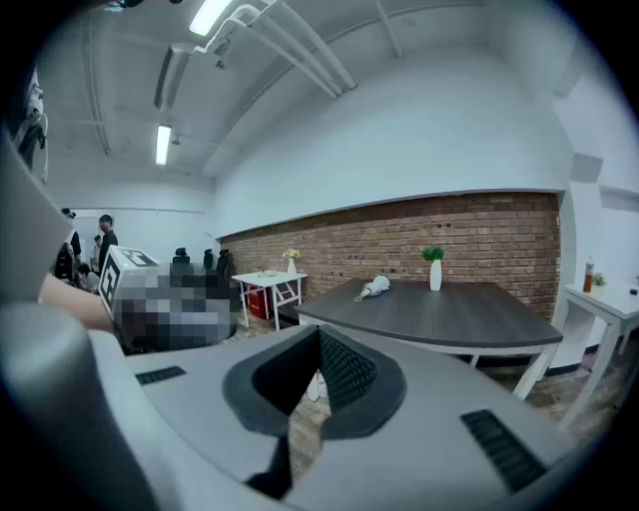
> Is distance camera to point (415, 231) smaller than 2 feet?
No
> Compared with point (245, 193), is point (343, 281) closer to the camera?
Yes
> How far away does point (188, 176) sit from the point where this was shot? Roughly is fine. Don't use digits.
Ten feet
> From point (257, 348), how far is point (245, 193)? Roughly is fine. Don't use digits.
Ten feet
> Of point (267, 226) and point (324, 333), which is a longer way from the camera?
Point (267, 226)
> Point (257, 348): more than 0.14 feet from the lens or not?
Yes
